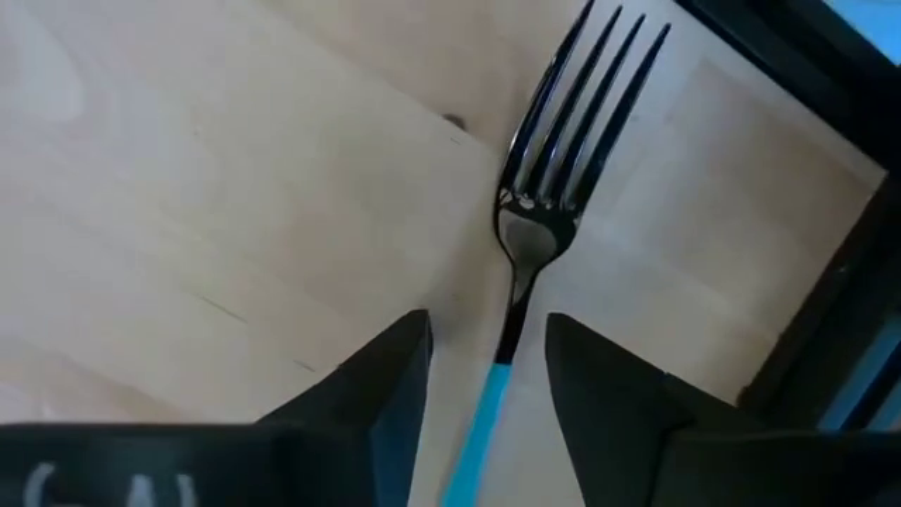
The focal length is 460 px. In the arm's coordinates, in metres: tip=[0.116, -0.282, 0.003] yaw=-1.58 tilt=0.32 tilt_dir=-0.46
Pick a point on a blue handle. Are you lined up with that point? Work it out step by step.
Blue handle: pixel (480, 427)
Spot straight below the gripper: (487, 326)
Error right in the picture ≈ -0.002 m
Error up in the picture ≈ -0.028 m
Picture right, in the arm's axes = (cos(yaw), sin(yaw)) = (cos(-1.58), sin(-1.58)) = (-0.009, -1.000)
Picture up, in the arm's axes = (-sin(yaw), cos(yaw)) = (1.000, -0.009)
Move = error right · picture right + error up · picture up = -0.002 · (-0.009, -1.000) + (-0.028) · (1.000, -0.009) = (-0.028, 0.002) m
New position = tip + move = (0.116, -0.282) + (-0.028, 0.002) = (0.088, -0.280) m
Length of the move = √((-0.028)² + 0.002²) = 0.028 m
Lined up (within 0.02 m)? 0.028 ≥ 0.02, so no
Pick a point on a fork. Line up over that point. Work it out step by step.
Fork: pixel (542, 185)
Spot straight below the gripper: (487, 326)
Error right in the picture ≈ 0.014 m
Error up in the picture ≈ 0.037 m
Picture right, in the arm's axes = (cos(yaw), sin(yaw)) = (cos(-1.58), sin(-1.58)) = (-0.009, -1.000)
Picture up, in the arm's axes = (-sin(yaw), cos(yaw)) = (1.000, -0.009)
Move = error right · picture right + error up · picture up = 0.014 · (-0.009, -1.000) + 0.037 · (1.000, -0.009) = (0.037, -0.014) m
New position = tip + move = (0.116, -0.282) + (0.037, -0.014) = (0.153, -0.296) m
Length of the move = √(0.037² + (-0.014)²) = 0.040 m
Lined up to begin with (within 0.02 m)? 0.040 ≥ 0.02, so no
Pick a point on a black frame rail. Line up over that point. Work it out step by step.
Black frame rail: pixel (831, 283)
Spot straight below the gripper: (487, 326)
Error right in the picture ≈ 0.096 m
Error up in the picture ≈ 0.011 m
Picture right, in the arm's axes = (cos(yaw), sin(yaw)) = (cos(-1.58), sin(-1.58)) = (-0.009, -1.000)
Picture up, in the arm's axes = (-sin(yaw), cos(yaw)) = (1.000, -0.009)
Move = error right · picture right + error up · picture up = 0.096 · (-0.009, -1.000) + 0.011 · (1.000, -0.009) = (0.010, -0.096) m
New position = tip + move = (0.116, -0.282) + (0.010, -0.096) = (0.126, -0.378) m
Length of the move = √(0.010² + (-0.096)²) = 0.097 m
Lined up to begin with (within 0.02 m)? 0.097 ≥ 0.02, so no
